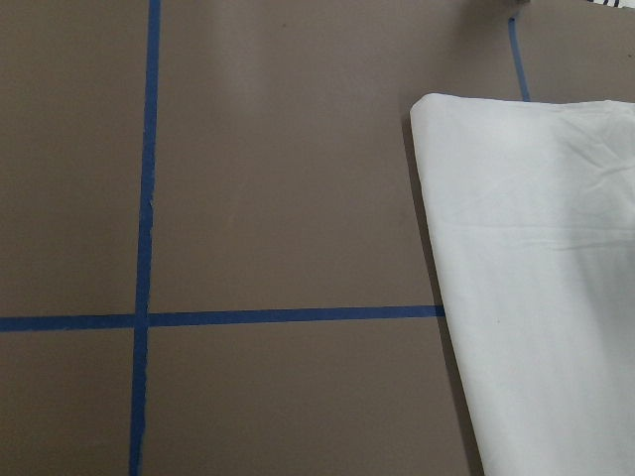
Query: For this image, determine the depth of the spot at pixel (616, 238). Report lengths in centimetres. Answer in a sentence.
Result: I'd say 49.4 cm.
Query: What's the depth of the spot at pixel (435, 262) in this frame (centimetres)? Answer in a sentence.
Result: I'd estimate 42.2 cm.
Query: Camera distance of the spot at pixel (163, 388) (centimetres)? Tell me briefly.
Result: Close to 33.0 cm.
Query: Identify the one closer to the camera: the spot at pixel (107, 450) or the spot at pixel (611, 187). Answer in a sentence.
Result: It looks like the spot at pixel (107, 450) is nearer.
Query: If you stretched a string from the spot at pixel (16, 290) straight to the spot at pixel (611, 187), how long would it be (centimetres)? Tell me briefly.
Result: Around 58.0 cm.
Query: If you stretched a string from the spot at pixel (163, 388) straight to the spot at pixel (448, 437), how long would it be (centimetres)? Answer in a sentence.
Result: That's roughly 23.0 cm.
